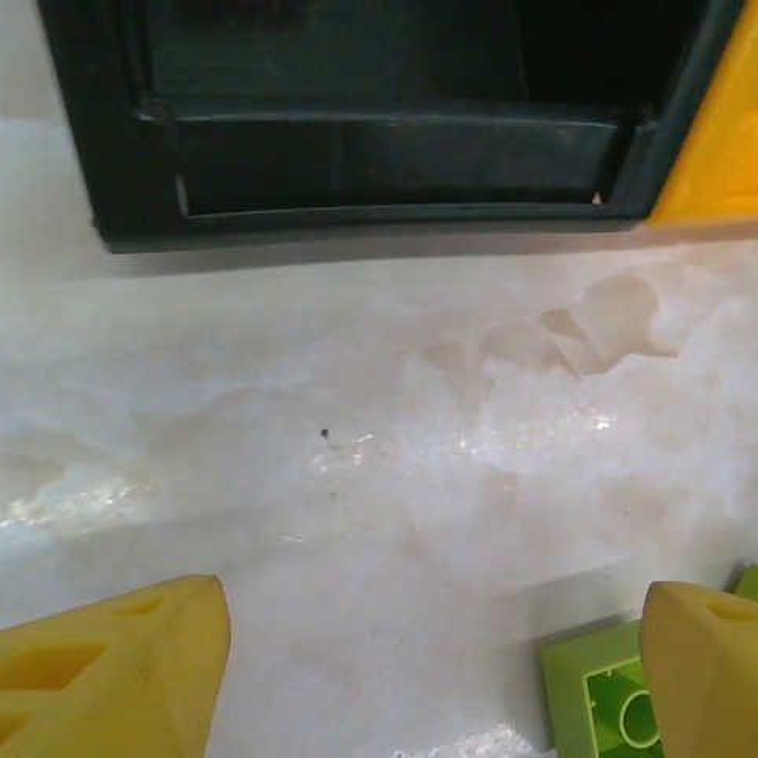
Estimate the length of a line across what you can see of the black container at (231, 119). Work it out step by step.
Actual span ≈ 11.7 cm
Edge pixels: (71, 125), (689, 125)
Apparent span = 689 - 71 = 618 px
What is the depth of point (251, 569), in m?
0.142
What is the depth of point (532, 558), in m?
0.164
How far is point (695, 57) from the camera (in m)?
0.121
